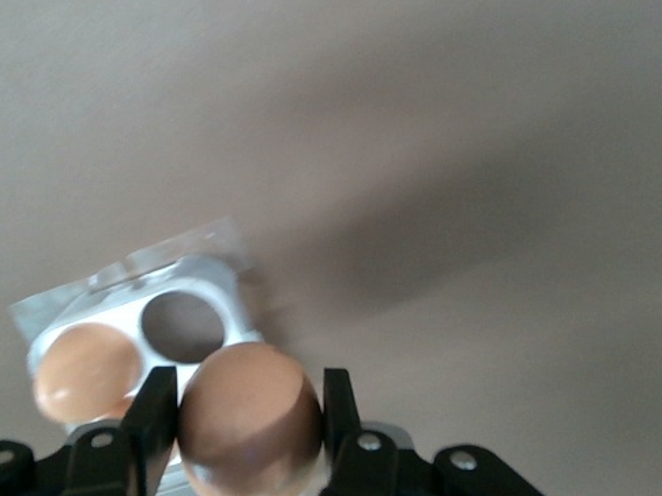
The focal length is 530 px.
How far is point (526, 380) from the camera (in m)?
0.290
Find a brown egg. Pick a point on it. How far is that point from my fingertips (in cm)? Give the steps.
Where the fingertips would meet: pixel (251, 397), depth ≈ 16.4 cm
Brown egg: pixel (87, 372), depth ≈ 23.4 cm
Forward = object depth - fingertip depth = 23.4 - 16.4 = 7.0 cm
Right of the fingertips ≈ -7.8 cm
Down from the fingertips ≈ 1.5 cm
Straight-line distance = sqrt(forward^2 + right^2 + down^2) = sqrt(7.0^2 + (-7.8)^2 + 1.5^2) = 10.6 cm
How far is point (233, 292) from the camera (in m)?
0.264
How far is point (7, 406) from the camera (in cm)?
30.0
